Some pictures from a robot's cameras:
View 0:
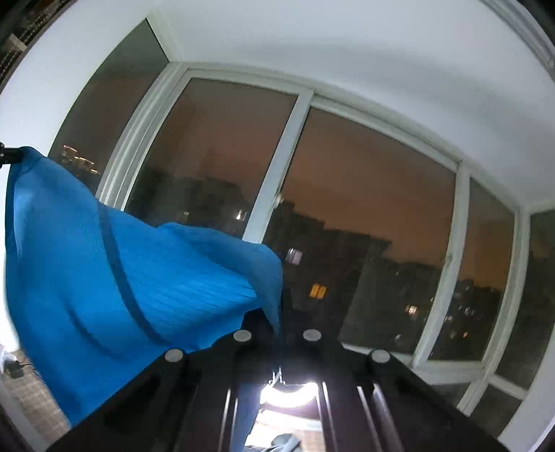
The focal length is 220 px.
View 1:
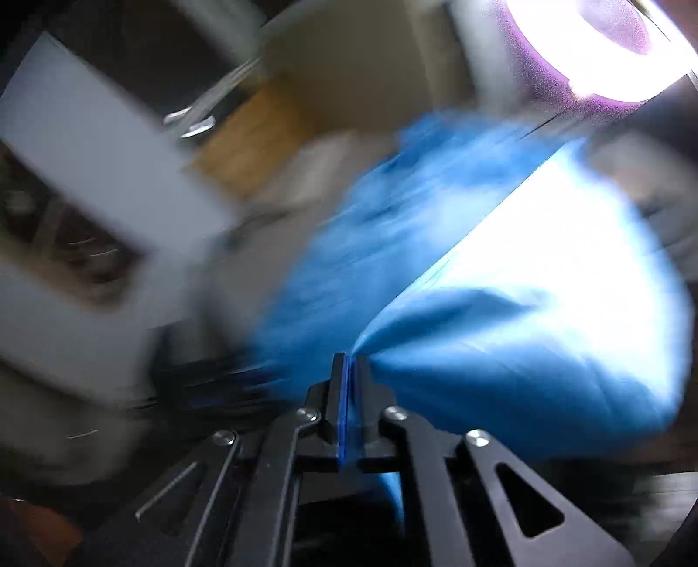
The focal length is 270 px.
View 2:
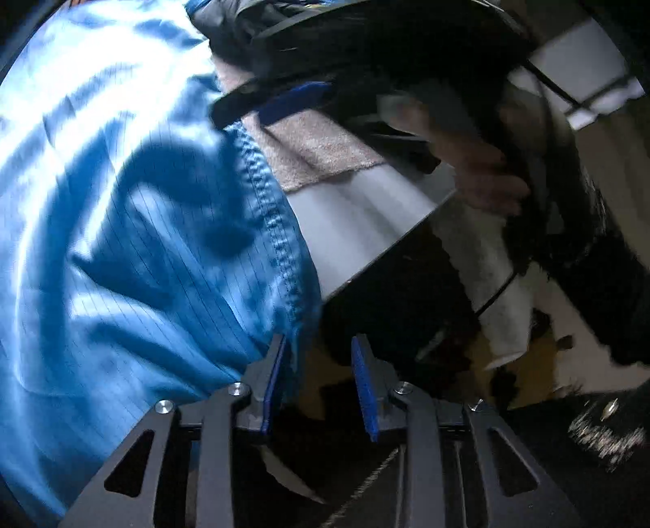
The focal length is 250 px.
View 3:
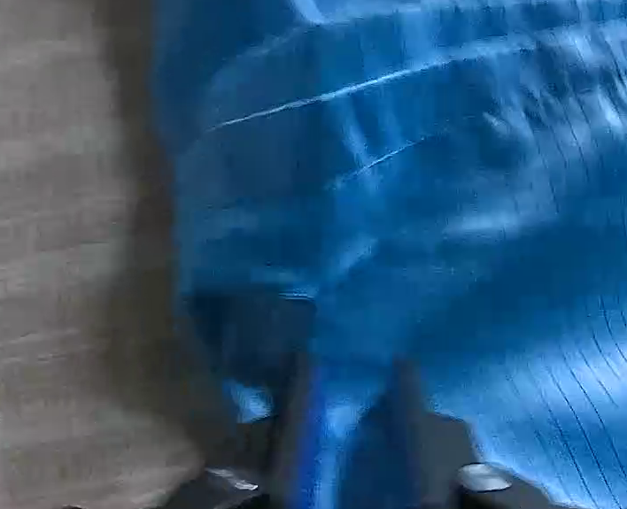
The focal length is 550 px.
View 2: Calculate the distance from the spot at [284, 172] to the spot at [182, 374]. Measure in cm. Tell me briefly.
Roughly 14.5 centimeters in a straight line.
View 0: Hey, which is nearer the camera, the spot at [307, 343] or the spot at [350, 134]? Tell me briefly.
That's the spot at [307, 343].
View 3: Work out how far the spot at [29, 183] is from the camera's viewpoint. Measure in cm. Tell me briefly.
Around 19.8 centimeters.
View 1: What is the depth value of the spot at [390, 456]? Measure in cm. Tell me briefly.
6.8 centimeters from the camera.
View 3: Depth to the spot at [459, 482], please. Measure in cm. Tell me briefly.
The camera is 7.7 centimeters from the spot at [459, 482].
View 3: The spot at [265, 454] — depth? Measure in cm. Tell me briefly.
About 8.6 centimeters.
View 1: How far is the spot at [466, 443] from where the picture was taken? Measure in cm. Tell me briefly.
Around 6.4 centimeters.
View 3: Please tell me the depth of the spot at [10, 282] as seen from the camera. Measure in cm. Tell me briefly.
It's about 18.4 centimeters away.
